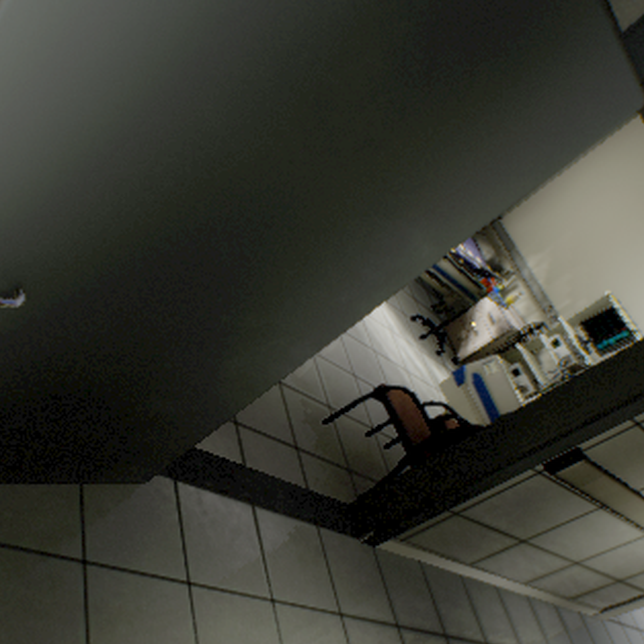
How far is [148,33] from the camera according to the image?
1.06 m

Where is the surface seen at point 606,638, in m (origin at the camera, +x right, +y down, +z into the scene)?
(2.44, 2.81, 5.93)

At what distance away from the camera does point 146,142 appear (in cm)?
122

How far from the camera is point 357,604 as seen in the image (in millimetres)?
3314

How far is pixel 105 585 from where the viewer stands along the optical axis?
2144 mm

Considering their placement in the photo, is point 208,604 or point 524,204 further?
point 524,204

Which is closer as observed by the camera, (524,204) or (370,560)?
(370,560)

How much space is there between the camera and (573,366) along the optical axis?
21.8 ft

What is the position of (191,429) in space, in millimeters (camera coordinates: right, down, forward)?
(-480, 396, 2329)

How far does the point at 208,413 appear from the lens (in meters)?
2.27

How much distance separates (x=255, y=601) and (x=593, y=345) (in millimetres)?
4832

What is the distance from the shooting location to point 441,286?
8005mm

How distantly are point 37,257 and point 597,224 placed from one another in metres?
7.30

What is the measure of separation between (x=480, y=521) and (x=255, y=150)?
314 centimetres

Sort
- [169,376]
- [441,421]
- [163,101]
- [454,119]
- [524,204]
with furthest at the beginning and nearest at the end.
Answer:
1. [524,204]
2. [441,421]
3. [169,376]
4. [454,119]
5. [163,101]

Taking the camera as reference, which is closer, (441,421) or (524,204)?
(441,421)

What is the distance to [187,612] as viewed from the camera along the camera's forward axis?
2370mm

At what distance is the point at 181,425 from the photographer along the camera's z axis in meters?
2.26

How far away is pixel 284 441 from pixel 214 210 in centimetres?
247

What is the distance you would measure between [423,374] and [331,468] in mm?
2633

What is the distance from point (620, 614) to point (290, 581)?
172 inches

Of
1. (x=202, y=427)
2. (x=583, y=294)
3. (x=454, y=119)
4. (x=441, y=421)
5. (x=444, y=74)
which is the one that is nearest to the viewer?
(x=444, y=74)

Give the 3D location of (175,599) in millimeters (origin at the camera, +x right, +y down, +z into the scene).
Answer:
(-565, 1079, 2360)
